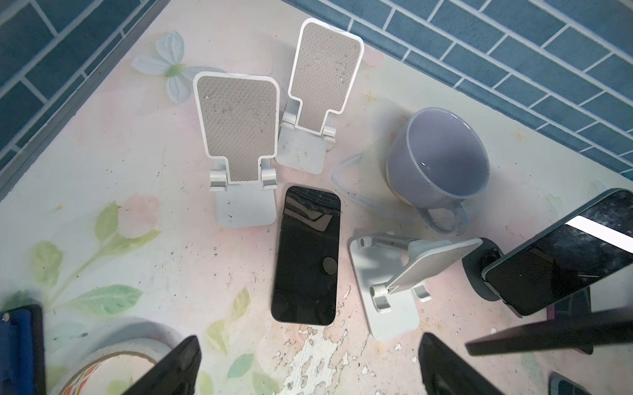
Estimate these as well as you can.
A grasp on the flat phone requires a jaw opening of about 74mm.
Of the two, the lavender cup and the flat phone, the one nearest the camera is the flat phone.
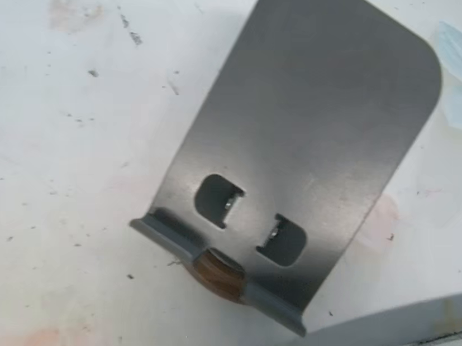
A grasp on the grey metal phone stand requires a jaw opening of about 68mm.
